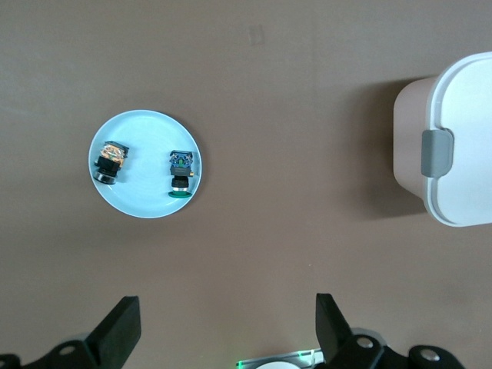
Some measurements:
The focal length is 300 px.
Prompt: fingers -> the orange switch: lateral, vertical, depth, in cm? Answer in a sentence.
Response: The TCP reaches the orange switch after a tool-frame translation of 21.4 cm to the left, 7.9 cm up and 32.2 cm forward.

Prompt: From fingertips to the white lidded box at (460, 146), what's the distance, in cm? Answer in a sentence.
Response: The white lidded box is located 38.9 cm from the end effector's fingertips.

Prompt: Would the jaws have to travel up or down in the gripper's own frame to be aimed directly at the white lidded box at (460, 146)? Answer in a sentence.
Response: In gripper coordinates, the vertical direction toward the white lidded box at (460, 146) is up.

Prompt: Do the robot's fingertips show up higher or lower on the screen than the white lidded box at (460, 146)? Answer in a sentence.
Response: In the image, the robot's fingertips appear lower than the white lidded box at (460, 146).

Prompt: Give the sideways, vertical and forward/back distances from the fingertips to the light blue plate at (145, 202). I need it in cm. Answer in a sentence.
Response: The end effector reaches the light blue plate with its fingertips after moving 17.3 cm to the left, 0.4 cm up and 36.7 cm forward.

